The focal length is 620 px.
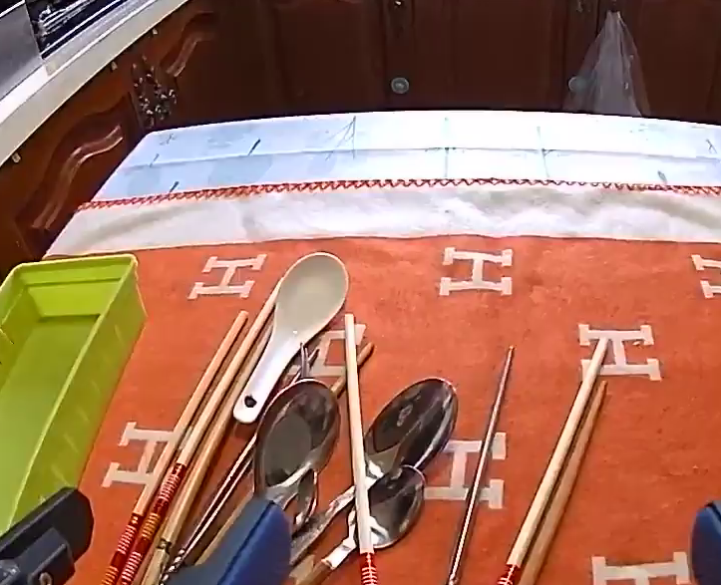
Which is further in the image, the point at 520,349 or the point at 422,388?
the point at 520,349

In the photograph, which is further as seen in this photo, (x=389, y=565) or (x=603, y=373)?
(x=603, y=373)

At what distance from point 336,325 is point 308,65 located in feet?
3.214

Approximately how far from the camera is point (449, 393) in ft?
0.961

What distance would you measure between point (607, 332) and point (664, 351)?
0.119 ft

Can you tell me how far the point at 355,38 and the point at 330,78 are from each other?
0.104m

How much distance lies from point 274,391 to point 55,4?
2.865ft

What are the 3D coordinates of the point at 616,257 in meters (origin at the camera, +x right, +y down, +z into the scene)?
(0.172, -0.025, 0.386)

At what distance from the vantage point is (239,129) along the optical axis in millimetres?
615

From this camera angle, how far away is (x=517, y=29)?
43.32 inches

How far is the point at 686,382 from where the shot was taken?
11.89 inches

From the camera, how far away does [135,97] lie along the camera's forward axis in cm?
81.5

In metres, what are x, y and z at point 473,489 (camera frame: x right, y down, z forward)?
(0.052, 0.093, 0.274)

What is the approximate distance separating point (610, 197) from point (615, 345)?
0.154 meters

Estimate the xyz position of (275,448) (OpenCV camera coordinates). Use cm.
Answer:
(-4.4, 7.6, 29.5)

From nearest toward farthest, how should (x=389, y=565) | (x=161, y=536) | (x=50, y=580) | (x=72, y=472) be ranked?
1. (x=50, y=580)
2. (x=389, y=565)
3. (x=161, y=536)
4. (x=72, y=472)

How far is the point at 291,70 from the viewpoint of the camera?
4.033ft

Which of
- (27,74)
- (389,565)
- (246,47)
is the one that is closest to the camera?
(389,565)

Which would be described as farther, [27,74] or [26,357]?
[27,74]

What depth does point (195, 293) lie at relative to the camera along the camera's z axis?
419 millimetres

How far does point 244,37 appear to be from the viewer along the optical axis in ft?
3.877

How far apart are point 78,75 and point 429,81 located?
2.471ft

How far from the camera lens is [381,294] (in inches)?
15.38
